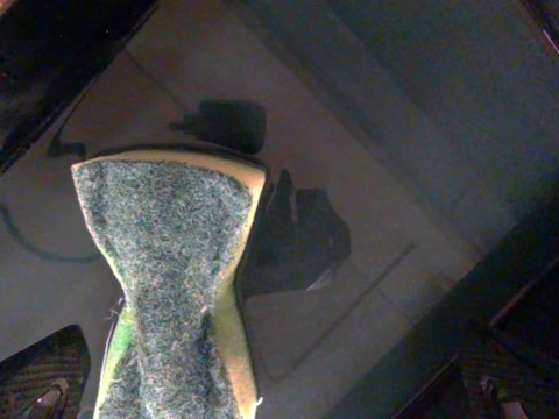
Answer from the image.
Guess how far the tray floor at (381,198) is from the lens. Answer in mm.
141 mm
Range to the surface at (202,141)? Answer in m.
0.129 m
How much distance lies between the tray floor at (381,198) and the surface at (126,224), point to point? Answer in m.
0.089 m
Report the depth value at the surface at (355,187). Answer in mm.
139 mm
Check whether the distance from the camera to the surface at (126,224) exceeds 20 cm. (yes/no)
no
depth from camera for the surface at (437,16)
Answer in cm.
13.2 cm
